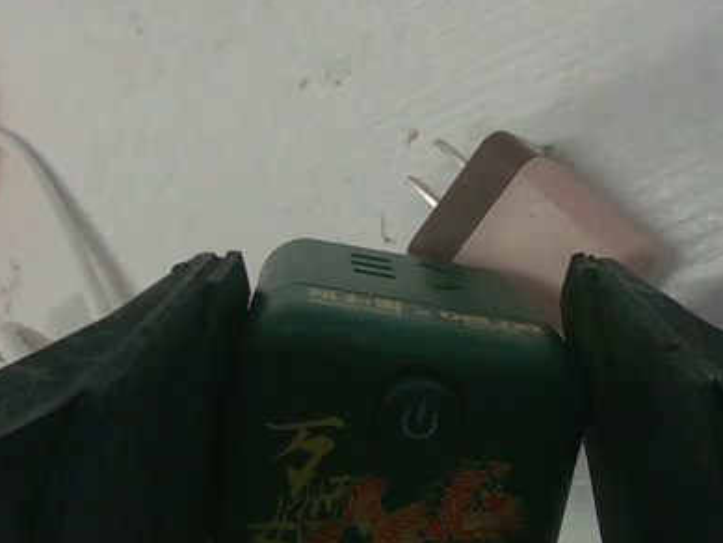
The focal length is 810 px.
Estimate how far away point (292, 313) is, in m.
0.121
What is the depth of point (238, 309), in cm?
13.8
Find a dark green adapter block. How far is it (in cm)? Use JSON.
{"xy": [400, 473], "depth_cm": 12.0}
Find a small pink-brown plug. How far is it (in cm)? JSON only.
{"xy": [541, 220], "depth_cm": 18.1}
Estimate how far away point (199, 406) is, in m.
0.116
